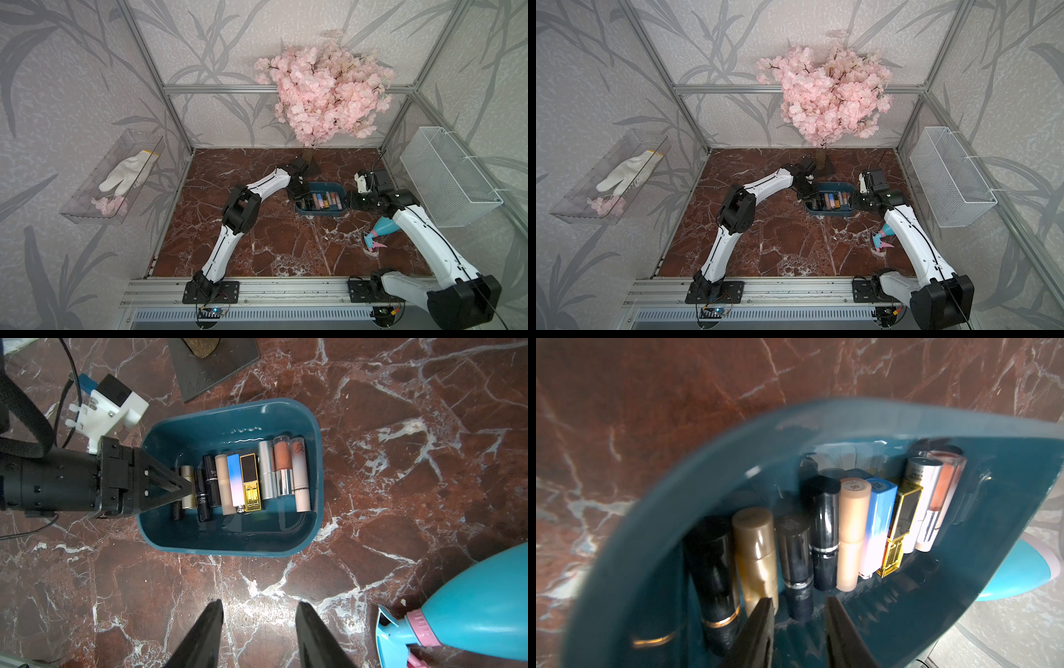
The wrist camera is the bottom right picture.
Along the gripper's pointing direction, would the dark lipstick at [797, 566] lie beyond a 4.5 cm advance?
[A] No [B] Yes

[A] No

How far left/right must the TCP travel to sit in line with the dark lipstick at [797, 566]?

left: 0.1 cm

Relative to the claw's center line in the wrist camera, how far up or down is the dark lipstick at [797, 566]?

up: 0.6 cm

